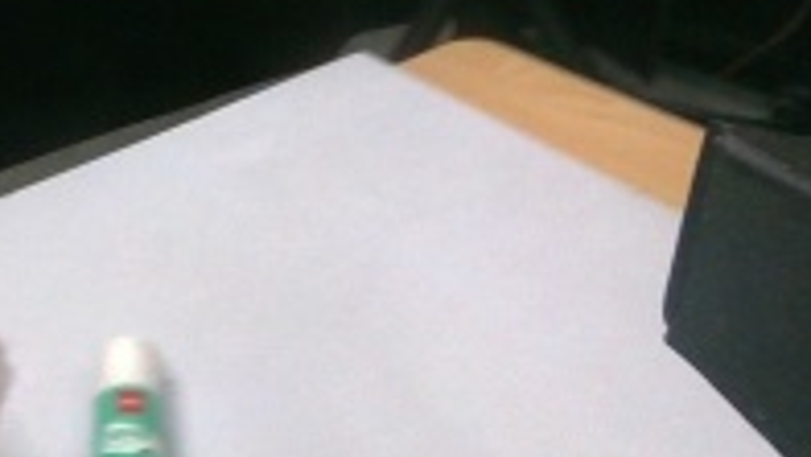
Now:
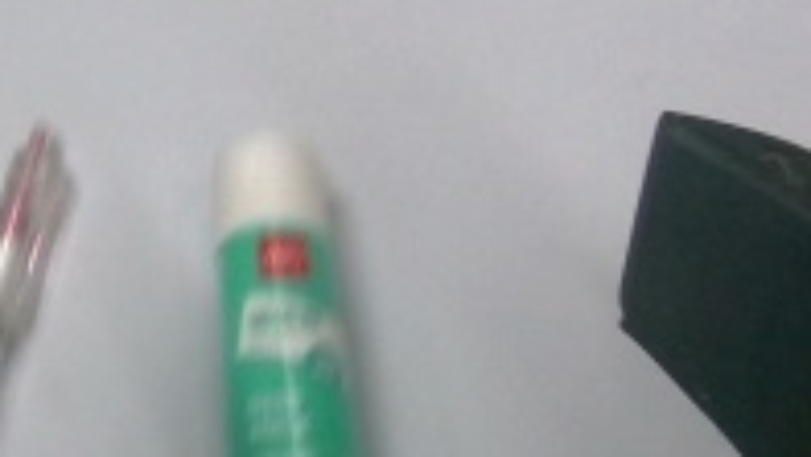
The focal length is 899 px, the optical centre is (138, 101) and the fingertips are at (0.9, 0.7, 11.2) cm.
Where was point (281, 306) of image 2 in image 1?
[129, 428]
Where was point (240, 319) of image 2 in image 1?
[105, 433]
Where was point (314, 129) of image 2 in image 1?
[164, 339]
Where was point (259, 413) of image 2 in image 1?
out of view
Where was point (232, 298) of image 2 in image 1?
[101, 425]
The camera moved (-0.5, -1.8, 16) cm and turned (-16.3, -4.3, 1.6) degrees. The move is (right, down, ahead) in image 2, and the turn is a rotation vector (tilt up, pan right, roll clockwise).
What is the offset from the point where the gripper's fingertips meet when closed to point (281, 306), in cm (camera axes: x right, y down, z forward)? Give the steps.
In image 1: (129, 428)
Lens distortion: small
With the camera's turn undone = (129, 428) rotated by (16.3, 4.3, -1.6) degrees = (201, 158)
Disparity in y = 158 − 306 = -148 px
Pixels from centre = 158 − 101 = 57 px
Depth = (focal length × move down − pixels from centre × move ahead) / disparity = (899 × (-1.8) − 57 × 16) / (-148) = (-1618.2 − 912) / (-148) = -2530.2 / (-148) = 17.1 cm
Right of the camera = (x − centre x) × depth / focal length = (281 − 138) × 17.1 / 899 = 2.7 cm
Down from the camera = (y − centre y) × depth / focal length = (306 − 101) × 17.1 / 899 = 3.9 cm
From the fingertips = (right, down, depth) − fingertips = (2.7, 3.9, 17.1) − (0.9, 0.7, 11.2) = (1.8, 3.2, 5.9) cm
Would the fingertips close on that exact spot? no
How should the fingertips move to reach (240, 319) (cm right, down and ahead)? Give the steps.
In image 1: (105, 433)
Lens distortion: small
With the camera's turn undone = (105, 433) rotated by (16.3, 4.3, -1.6) degrees = (178, 163)
Disparity in y = 163 − 319 = -156 px
Pixels from centre = 163 − 101 = 62 px
Depth = (focal length × move down − pixels from centre × move ahead) / disparity = (899 × (-1.8) − 62 × 16) / (-156) = (-1618.2 − 992) / (-156) = -2610.2 / (-156) = 16.7 cm
Right of the camera = (x − centre x) × depth / focal length = (240 − 138) × 16.7 / 899 = 1.9 cm
Down from the camera = (y − centre y) × depth / focal length = (319 − 101) × 16.7 / 899 = 4.0 cm
From the fingertips = (right, down, depth) − fingertips = (1.9, 4.0, 16.7) − (0.9, 0.7, 11.2) = (1.0, 3.3, 5.5) cm
Would the fingertips close on that exact spot? no
